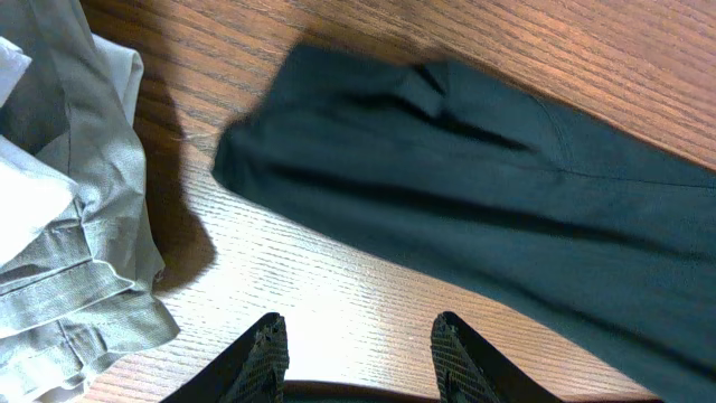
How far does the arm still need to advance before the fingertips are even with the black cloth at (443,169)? Around 13.9cm forward.
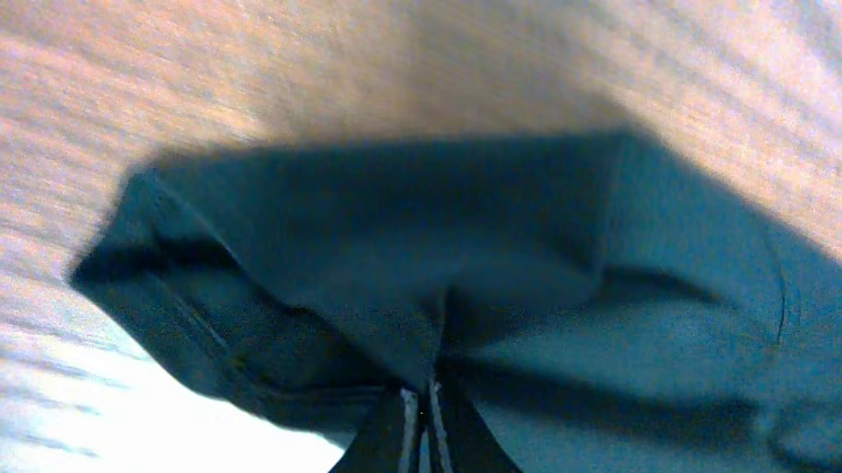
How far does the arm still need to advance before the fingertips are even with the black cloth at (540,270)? Around 4.2cm forward.
